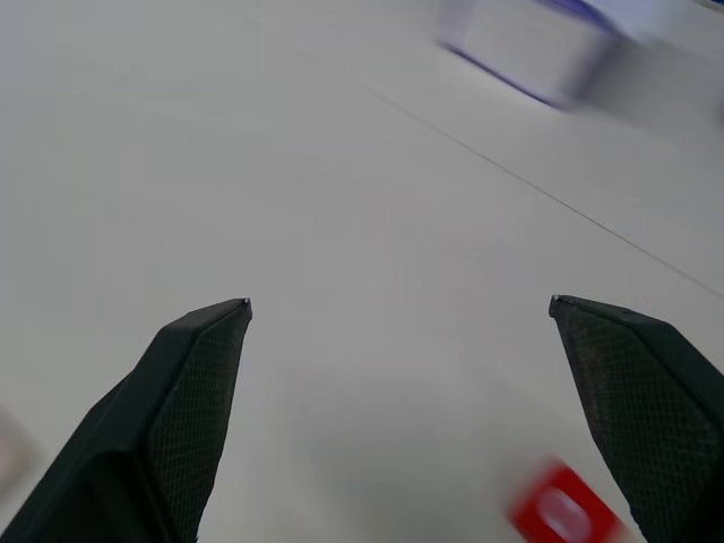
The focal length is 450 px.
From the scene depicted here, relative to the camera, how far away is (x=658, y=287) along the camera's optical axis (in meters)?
0.242

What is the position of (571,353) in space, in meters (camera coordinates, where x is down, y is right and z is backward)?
(0.018, 0.047, -0.097)

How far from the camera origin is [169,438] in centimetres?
6.2

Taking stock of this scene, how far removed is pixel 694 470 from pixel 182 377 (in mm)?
74

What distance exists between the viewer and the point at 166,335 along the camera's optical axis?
7.5 centimetres

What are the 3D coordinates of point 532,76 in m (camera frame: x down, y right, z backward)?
(-0.141, 0.127, -0.318)

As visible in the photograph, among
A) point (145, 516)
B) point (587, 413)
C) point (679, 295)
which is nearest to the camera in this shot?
point (145, 516)

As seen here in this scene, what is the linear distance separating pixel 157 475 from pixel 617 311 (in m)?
0.084

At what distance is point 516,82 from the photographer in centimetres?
32.7

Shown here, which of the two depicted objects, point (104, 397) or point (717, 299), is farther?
point (717, 299)

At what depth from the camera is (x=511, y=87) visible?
323 mm

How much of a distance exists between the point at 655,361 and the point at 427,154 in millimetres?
225

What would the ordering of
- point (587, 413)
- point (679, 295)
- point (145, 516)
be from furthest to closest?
point (679, 295)
point (587, 413)
point (145, 516)

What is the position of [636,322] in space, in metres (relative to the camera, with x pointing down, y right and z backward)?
(0.009, 0.048, -0.076)

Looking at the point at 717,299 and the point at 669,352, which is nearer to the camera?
the point at 669,352

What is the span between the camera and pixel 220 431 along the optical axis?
0.082 meters

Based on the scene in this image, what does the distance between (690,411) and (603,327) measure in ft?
0.078

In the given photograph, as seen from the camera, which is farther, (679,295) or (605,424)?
(679,295)

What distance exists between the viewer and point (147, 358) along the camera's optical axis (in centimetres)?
7.0

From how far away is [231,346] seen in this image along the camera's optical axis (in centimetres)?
9.1

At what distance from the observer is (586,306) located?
0.092 m

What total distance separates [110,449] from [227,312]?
40 mm
